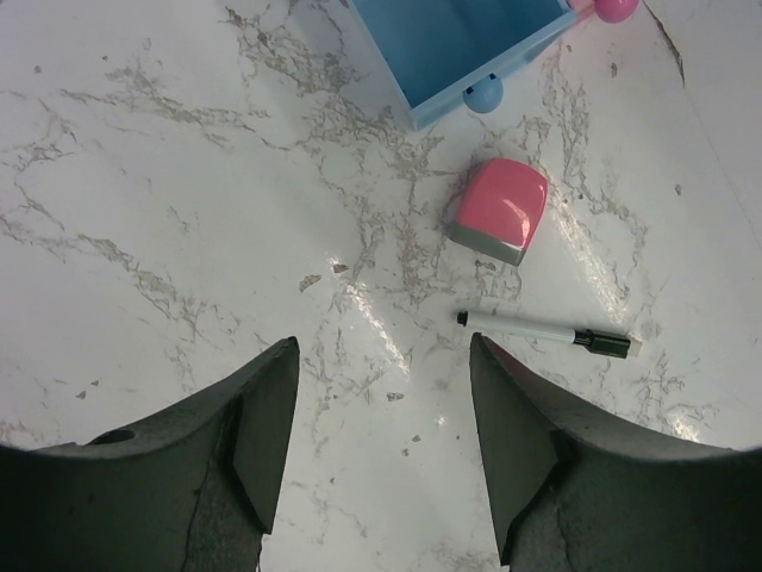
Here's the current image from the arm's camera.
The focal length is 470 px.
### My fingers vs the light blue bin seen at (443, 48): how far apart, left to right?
right: 1.3 inches

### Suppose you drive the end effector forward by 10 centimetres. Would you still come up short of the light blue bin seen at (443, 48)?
yes

